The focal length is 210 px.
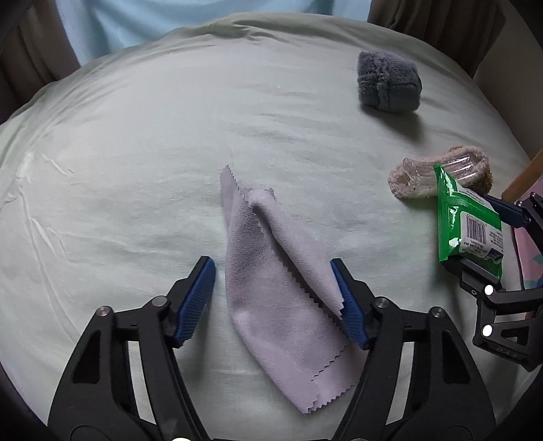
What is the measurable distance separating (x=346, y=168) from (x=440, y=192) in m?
0.075

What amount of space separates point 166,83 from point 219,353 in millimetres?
277

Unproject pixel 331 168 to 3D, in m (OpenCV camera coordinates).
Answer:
(0.041, -0.029, 0.138)

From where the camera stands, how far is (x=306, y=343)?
0.088 metres

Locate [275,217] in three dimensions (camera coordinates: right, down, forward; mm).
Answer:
(2, 4, 106)

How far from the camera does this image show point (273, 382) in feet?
0.249

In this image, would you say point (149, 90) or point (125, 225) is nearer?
point (125, 225)

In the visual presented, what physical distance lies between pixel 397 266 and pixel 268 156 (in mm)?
110

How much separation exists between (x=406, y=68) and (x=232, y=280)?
234 millimetres

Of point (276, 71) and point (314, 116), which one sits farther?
point (276, 71)

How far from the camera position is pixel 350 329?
0.073 meters

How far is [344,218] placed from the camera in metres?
0.120

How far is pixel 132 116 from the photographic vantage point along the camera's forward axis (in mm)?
168

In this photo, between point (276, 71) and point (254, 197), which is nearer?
point (254, 197)

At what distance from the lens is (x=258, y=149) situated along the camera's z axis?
14.4cm

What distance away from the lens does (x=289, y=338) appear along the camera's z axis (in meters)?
0.089

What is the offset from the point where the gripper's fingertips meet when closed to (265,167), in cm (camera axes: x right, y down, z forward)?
(-0.4, -6.3, 0.5)

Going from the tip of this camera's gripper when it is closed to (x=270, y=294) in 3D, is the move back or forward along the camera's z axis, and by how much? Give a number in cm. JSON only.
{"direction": "back", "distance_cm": 3.3}

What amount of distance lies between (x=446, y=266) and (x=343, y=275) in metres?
0.085

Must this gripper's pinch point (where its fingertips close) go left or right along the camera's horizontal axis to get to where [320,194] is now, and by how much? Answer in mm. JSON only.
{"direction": "right", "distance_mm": 30}

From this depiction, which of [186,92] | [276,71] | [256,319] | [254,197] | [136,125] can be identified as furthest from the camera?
[276,71]

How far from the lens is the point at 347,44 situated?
0.288m

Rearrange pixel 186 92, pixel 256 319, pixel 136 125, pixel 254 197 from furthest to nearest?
pixel 186 92
pixel 136 125
pixel 254 197
pixel 256 319

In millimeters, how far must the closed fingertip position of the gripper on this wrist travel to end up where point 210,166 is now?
77

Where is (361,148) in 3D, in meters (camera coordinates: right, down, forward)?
(0.072, -0.049, 0.150)

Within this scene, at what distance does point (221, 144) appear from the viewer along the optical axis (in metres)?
0.146

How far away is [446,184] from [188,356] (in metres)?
0.192
